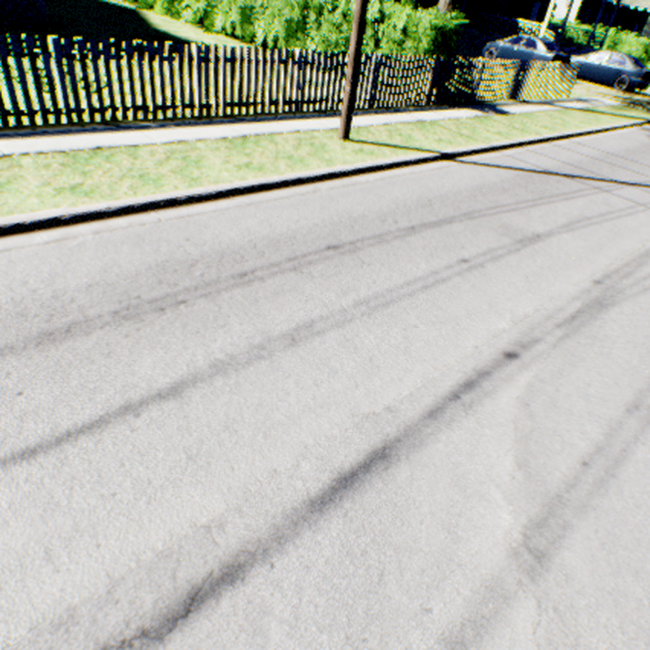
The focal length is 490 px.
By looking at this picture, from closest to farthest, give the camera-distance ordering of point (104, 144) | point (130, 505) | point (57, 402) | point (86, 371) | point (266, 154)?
point (130, 505) < point (57, 402) < point (86, 371) < point (104, 144) < point (266, 154)

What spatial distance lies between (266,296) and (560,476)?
3.27 meters

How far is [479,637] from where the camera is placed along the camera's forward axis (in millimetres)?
2535

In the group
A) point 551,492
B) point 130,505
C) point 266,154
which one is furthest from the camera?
point 266,154

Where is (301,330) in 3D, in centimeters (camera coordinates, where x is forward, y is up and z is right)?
(479, -7, -22)

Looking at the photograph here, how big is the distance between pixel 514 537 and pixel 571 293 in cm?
405

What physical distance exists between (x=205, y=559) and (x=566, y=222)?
8.09m

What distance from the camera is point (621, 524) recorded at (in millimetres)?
3262

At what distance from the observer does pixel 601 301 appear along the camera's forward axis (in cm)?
609

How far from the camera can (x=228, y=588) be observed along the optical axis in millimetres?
2643

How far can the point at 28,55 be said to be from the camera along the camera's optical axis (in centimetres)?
809

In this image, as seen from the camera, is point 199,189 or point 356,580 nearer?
point 356,580

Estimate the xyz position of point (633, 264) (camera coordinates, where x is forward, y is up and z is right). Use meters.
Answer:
(7.24, 0.89, 4.69)

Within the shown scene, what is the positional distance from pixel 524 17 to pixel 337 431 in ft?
145

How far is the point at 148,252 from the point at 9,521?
3.45 m

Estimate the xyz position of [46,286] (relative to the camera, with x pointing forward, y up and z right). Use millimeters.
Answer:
(4914, 351, -2669)

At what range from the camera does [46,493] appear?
9.94ft

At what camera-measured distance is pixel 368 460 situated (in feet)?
11.5

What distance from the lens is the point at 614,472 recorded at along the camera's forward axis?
144 inches

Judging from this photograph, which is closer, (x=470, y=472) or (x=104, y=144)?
(x=470, y=472)

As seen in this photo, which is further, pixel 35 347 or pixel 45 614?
pixel 35 347

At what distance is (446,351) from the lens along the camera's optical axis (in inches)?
188

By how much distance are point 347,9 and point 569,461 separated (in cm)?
1615
